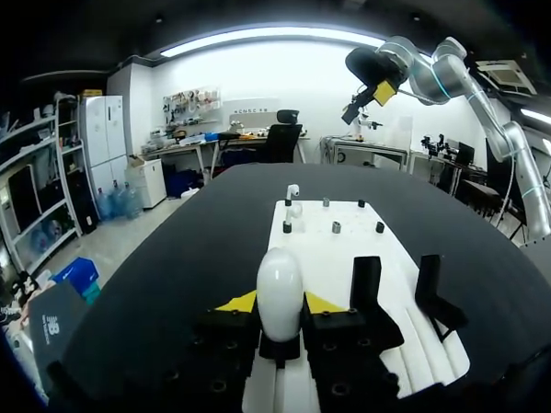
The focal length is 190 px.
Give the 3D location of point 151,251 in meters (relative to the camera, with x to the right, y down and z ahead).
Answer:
(-0.162, 0.055, 0.210)

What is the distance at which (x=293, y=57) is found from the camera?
241.4cm

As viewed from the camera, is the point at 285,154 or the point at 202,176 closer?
the point at 285,154

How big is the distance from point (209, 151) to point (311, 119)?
5.453 feet

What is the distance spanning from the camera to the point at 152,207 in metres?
2.34

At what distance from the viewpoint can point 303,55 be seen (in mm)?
2389

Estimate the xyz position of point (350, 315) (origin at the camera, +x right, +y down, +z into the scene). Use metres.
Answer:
(0.034, 0.049, 0.073)

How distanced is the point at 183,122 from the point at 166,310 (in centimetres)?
352.8

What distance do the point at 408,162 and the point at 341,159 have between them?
3.591 ft

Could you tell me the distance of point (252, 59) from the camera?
2475mm

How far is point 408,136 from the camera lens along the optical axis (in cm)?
218.5

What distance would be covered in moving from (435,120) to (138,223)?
16.268 ft

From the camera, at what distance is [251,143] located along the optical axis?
2578mm

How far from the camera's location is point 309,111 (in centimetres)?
270.7

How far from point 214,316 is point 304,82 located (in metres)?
3.21

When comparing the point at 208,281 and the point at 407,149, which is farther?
the point at 407,149

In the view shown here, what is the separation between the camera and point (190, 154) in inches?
114.39

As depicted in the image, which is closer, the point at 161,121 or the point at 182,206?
the point at 182,206

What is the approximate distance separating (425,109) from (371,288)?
388.9cm

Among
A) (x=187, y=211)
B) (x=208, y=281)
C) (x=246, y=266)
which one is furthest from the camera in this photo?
(x=187, y=211)

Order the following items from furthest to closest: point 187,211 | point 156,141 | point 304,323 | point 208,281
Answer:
point 156,141
point 187,211
point 208,281
point 304,323

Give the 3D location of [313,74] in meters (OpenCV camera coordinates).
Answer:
(0.557, -2.073, 2.490)

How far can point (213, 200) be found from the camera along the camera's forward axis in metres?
0.36
